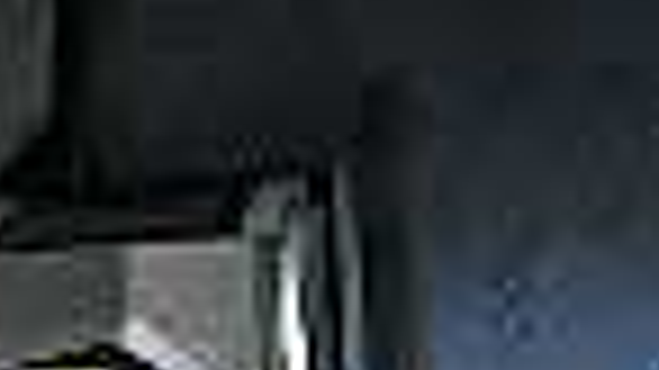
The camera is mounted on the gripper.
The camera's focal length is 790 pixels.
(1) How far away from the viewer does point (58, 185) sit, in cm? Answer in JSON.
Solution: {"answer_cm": 47.8}
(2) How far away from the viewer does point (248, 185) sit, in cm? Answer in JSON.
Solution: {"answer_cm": 36.8}
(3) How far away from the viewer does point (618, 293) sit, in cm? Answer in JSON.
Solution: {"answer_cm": 37.1}
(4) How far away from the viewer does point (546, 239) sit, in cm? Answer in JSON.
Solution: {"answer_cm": 38.4}
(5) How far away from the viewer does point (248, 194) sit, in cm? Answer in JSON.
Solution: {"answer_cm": 35.8}
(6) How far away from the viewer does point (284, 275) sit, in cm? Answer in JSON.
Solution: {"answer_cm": 33.0}
